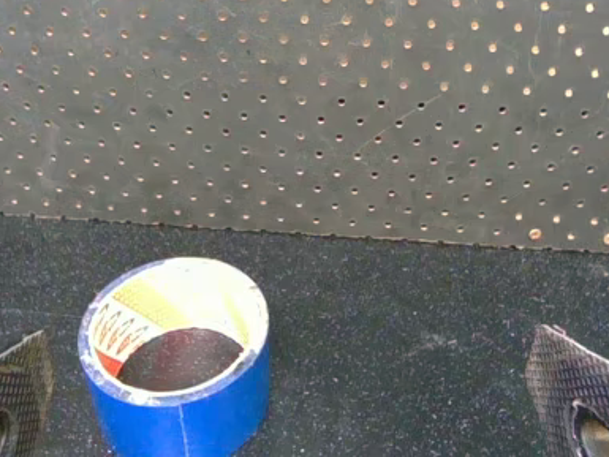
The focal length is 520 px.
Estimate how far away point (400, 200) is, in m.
0.36
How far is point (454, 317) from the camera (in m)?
0.32
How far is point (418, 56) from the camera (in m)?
0.32
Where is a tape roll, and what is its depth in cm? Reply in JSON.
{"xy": [173, 345], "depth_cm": 29.5}
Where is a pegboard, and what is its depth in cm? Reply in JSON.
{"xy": [475, 67], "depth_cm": 31.9}
